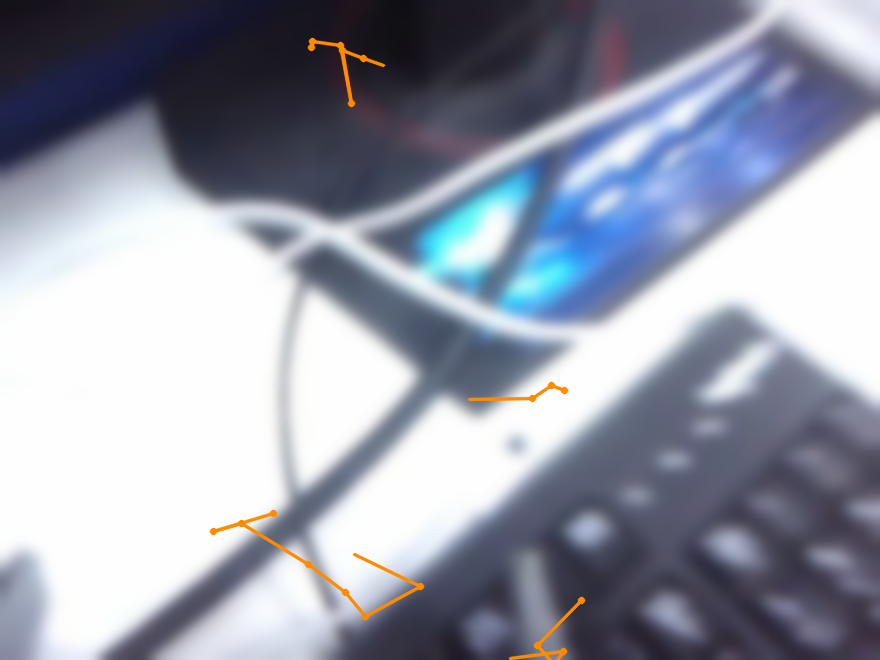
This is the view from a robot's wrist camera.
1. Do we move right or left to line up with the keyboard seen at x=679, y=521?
Right
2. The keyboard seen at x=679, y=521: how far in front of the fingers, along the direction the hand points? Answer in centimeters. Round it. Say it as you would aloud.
Ten centimetres
